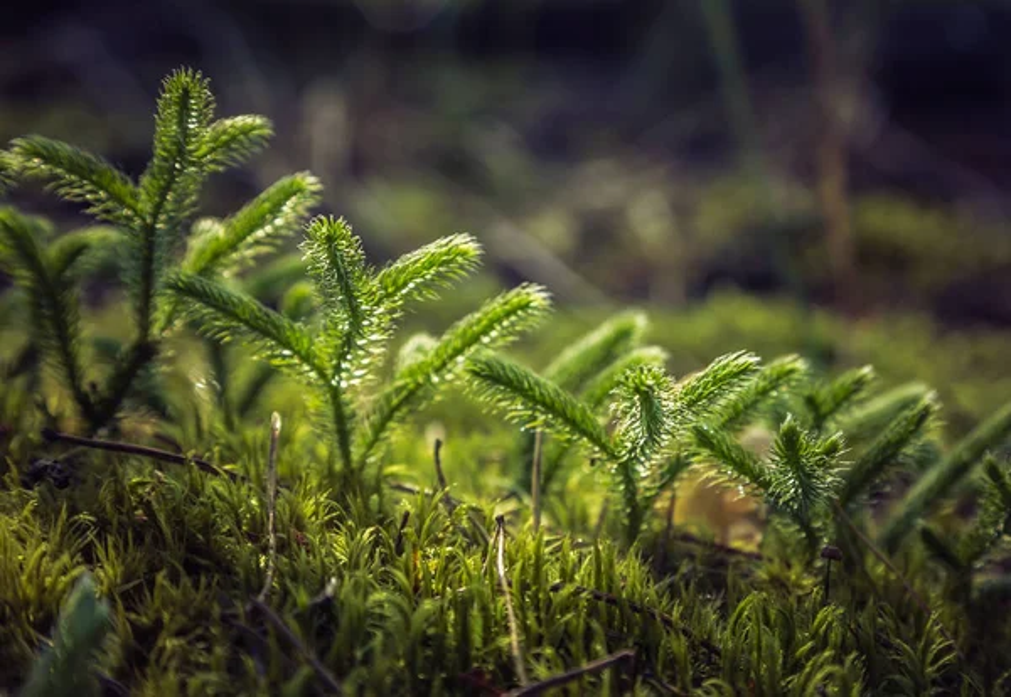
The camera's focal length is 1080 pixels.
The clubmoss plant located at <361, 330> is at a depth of 26.8 centimeters.
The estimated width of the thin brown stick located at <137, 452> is 0.2 centimeters.
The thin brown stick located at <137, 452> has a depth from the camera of 27.6 centimeters.
